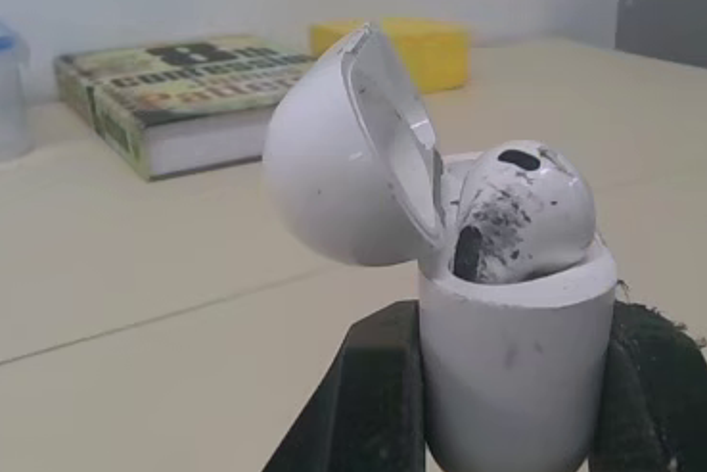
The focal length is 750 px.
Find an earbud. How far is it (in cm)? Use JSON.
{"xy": [527, 225], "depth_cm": 7.2}
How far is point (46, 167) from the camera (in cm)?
44.7
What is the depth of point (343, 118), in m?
0.07
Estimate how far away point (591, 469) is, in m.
0.08
